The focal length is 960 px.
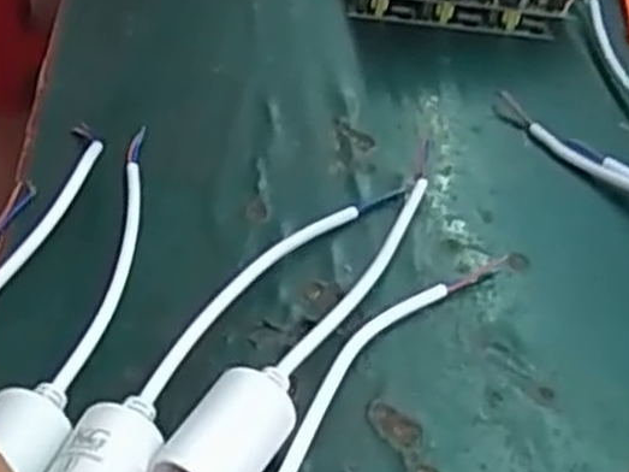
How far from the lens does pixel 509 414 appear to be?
1.070ft

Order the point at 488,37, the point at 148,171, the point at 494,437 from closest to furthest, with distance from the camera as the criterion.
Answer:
the point at 494,437
the point at 148,171
the point at 488,37

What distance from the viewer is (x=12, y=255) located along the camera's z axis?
359 millimetres

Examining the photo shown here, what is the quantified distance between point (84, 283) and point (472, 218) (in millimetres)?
159

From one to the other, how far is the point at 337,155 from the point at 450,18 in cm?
13.9

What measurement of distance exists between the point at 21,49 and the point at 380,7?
1.249 metres

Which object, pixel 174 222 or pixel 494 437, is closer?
pixel 494 437

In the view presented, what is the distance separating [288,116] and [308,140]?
0.064ft

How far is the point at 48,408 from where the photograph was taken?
0.288 metres

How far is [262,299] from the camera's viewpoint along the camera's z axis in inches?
13.94

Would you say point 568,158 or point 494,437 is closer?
point 494,437

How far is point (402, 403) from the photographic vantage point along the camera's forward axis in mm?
326

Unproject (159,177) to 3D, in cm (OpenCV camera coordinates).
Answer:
(-6.6, -2.5, 40.8)

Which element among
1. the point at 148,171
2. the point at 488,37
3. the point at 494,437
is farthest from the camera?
the point at 488,37

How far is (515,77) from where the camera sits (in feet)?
1.644

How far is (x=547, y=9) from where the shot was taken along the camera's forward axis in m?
0.509

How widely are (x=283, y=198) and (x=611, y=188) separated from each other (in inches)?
5.58

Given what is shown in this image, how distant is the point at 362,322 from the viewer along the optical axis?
1.147 ft

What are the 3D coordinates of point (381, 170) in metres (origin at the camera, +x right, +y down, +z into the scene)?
(0.029, -0.029, 0.418)

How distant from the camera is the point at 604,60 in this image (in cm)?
48.3

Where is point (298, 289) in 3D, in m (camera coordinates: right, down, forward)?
(-0.006, 0.020, 0.363)

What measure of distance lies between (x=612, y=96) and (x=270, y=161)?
0.179 metres

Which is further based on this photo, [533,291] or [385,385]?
[533,291]
